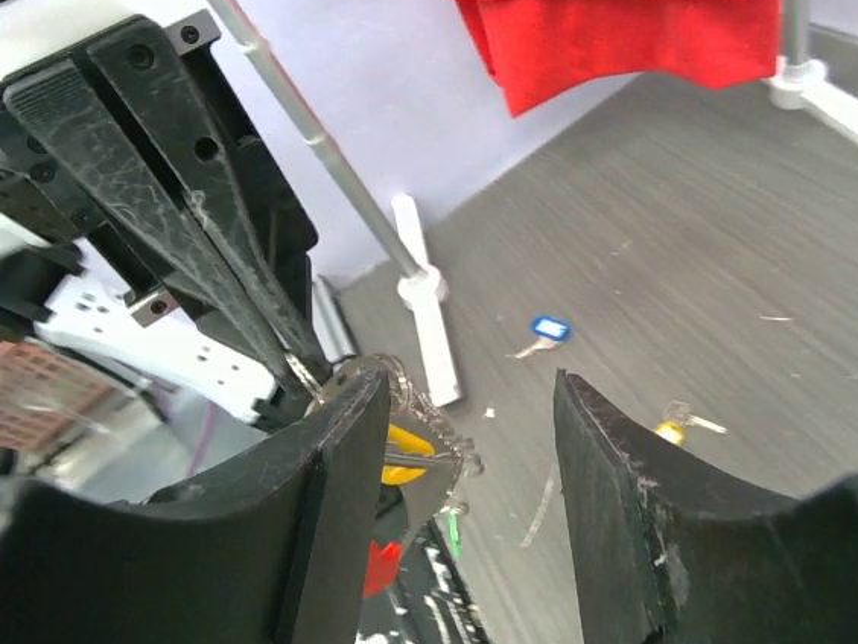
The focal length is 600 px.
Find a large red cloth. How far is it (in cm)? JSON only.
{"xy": [559, 12], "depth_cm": 58.5}
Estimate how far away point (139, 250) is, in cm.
21.1
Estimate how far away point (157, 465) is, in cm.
81.2
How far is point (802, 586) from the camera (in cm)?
4.2
